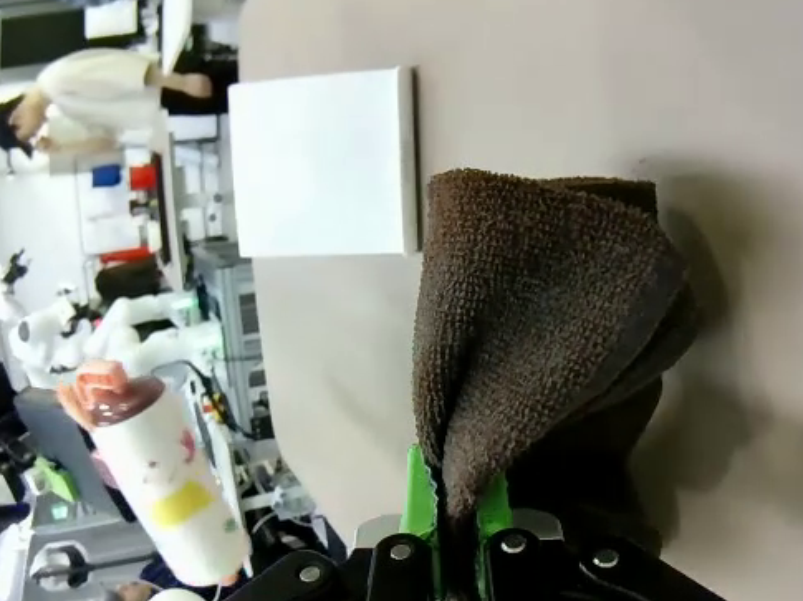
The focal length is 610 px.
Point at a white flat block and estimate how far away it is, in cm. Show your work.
Location: (323, 163)
Edges: (321, 77), (326, 256)
Apparent size = sqrt((326 - 321)**2 + (256 - 77)**2) = 179 px
Physical size ~ 10.7 cm
Depth = focal length * physical size / apparent size = 610 * 10.7 / 179 = 36.5 cm
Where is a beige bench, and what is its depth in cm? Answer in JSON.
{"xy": [765, 73], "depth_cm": 14.9}
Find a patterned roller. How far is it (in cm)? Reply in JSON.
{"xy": [166, 479], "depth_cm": 25.1}
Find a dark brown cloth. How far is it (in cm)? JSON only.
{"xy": [543, 315], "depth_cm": 12.5}
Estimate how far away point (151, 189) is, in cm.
196.1
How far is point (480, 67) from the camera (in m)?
0.272
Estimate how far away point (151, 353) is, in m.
1.905
